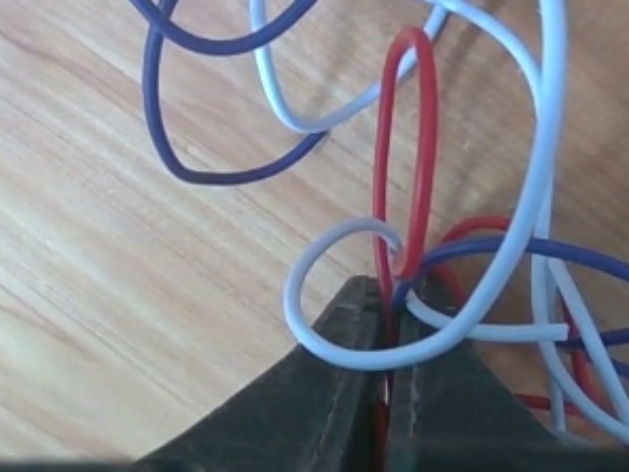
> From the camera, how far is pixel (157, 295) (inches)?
around 7.1 in
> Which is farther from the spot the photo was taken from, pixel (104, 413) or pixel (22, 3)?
pixel (104, 413)
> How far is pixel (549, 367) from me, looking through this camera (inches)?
around 5.3 in
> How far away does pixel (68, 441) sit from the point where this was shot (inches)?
around 8.7 in
